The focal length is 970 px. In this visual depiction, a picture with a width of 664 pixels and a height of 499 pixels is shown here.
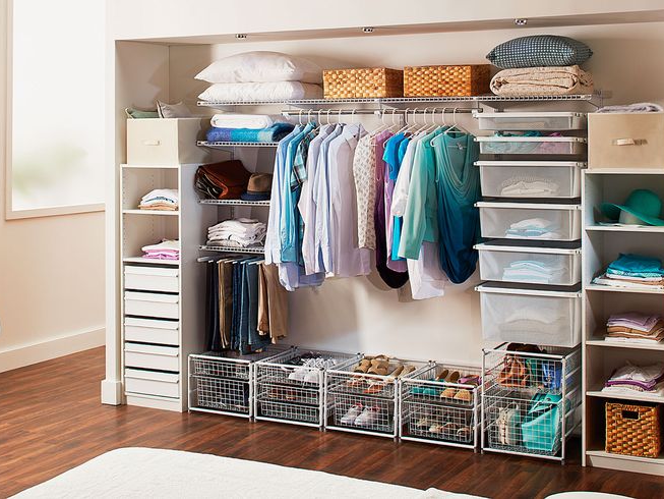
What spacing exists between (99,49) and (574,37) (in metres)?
3.71

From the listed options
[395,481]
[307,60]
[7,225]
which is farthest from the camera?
[7,225]

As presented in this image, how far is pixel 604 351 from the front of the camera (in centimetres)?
467

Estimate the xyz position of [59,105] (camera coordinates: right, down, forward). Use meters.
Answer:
(-1.89, -1.00, 6.70)

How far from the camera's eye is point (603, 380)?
4632 millimetres

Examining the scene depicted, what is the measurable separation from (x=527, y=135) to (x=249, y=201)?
1525mm

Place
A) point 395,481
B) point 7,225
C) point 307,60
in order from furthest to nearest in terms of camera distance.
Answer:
point 7,225
point 307,60
point 395,481

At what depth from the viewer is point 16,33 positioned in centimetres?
632

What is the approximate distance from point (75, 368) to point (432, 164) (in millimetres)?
2966

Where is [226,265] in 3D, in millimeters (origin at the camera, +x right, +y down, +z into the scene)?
(-563, 84, 5159)

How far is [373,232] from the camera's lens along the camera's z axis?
474cm

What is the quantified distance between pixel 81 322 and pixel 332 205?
9.30ft

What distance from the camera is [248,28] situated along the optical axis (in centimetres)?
488

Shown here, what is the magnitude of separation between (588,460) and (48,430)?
262 cm

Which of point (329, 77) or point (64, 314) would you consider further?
point (64, 314)

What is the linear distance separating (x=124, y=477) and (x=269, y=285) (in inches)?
98.1

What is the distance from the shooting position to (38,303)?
640cm

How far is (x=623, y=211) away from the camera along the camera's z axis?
14.2 ft

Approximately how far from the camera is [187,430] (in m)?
4.89

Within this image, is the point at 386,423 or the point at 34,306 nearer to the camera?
the point at 386,423

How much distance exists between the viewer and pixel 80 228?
267 inches

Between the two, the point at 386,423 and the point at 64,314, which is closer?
the point at 386,423

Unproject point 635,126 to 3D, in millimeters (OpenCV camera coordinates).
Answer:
(1290, -522, 4155)
